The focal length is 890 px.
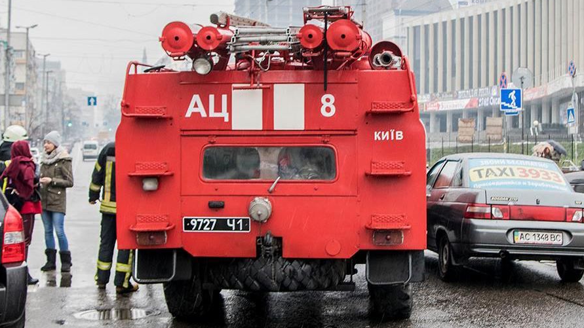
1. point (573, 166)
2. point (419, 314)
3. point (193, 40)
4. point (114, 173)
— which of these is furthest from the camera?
point (573, 166)

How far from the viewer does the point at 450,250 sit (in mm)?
9840

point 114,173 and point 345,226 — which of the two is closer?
point 345,226

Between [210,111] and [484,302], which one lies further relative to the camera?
[484,302]

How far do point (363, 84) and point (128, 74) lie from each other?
1837 mm

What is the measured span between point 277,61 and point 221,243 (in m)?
1.55

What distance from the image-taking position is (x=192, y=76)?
23.0 ft

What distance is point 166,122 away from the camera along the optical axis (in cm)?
702

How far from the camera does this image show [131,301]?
9120 millimetres

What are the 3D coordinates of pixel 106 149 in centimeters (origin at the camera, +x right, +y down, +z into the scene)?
(-198, -15, 962)

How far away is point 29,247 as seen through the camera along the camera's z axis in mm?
14136

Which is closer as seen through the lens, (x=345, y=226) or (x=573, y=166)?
(x=345, y=226)

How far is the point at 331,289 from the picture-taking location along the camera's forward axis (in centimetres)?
718

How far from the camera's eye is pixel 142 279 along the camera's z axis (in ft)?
23.5

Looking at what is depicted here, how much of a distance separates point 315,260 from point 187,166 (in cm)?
125

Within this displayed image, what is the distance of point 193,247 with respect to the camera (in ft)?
23.0

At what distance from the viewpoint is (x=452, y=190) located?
10.2 metres

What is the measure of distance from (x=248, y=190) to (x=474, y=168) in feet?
13.0

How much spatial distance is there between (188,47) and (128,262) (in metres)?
3.69

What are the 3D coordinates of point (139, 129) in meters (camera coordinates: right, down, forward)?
(-1.19, -0.27, 7.02)

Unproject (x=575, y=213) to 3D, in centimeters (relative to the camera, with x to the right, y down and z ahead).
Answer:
(304, 53, 944)

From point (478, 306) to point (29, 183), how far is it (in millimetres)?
5534

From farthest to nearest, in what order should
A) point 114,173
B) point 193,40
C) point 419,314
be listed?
point 114,173
point 419,314
point 193,40
